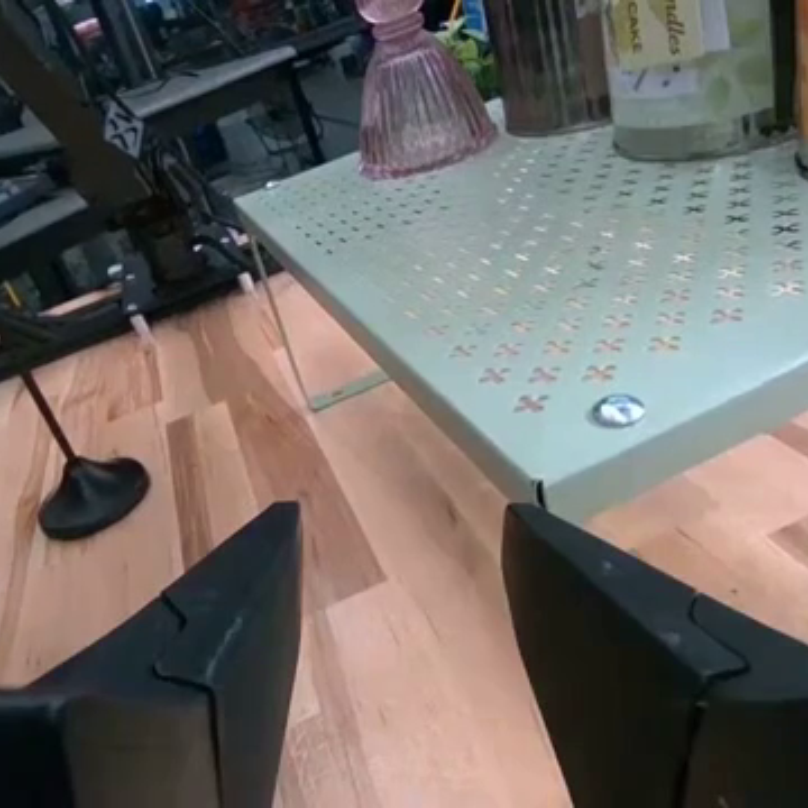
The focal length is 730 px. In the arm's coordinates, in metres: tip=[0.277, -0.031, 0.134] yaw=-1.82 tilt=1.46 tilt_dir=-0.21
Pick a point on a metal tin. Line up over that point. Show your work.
Metal tin: at (544, 32)
Going straight down, the gripper lands: below the image
Gap right in the image ≈ 0.087 m
Gap up in the image ≈ 0.250 m
Image right, in the arm's axes = (cos(yaw), sin(yaw)) = (cos(-1.82), sin(-1.82)) = (-0.247, -0.969)
Image up, in the arm's axes = (-sin(yaw), cos(yaw)) = (0.969, -0.247)
Move = gap right × image right + gap up × image up = 0.087 × (-0.247, -0.969) + 0.250 × (0.969, -0.247) = (0.221, -0.146) m
New position = tip + move = (0.277, -0.031) + (0.221, -0.146) = (0.498, -0.177) m
Distance to move = √(0.221² + (-0.146)²) = 0.265 m
Lined up before moving (within 0.02 m)? 0.265 ≥ 0.02, so no
